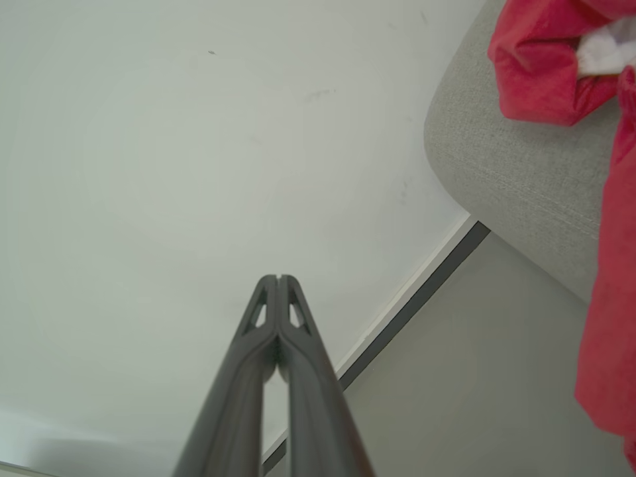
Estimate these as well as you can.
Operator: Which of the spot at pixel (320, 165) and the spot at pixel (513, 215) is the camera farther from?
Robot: spot at pixel (320, 165)
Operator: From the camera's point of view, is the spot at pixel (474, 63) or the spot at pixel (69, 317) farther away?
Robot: spot at pixel (69, 317)
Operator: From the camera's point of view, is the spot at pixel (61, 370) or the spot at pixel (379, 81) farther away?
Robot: spot at pixel (61, 370)
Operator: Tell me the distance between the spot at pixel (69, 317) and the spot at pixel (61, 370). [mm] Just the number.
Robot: 176
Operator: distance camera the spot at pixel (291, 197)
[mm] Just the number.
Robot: 572
